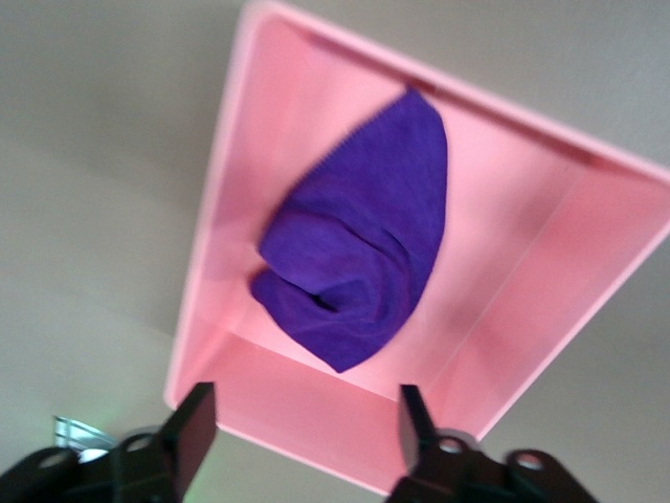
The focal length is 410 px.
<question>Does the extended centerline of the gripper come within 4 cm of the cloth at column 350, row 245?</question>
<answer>nope</answer>
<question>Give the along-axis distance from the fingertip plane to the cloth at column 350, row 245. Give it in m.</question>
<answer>0.165 m</answer>
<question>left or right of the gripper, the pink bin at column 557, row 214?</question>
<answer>right</answer>
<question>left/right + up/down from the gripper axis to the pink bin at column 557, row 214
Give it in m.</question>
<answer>0.183 m right, 0.072 m up</answer>
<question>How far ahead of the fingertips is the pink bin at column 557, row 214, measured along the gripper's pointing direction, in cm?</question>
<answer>15.6 cm</answer>
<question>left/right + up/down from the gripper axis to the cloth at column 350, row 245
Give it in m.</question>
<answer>0.022 m right, 0.047 m up</answer>
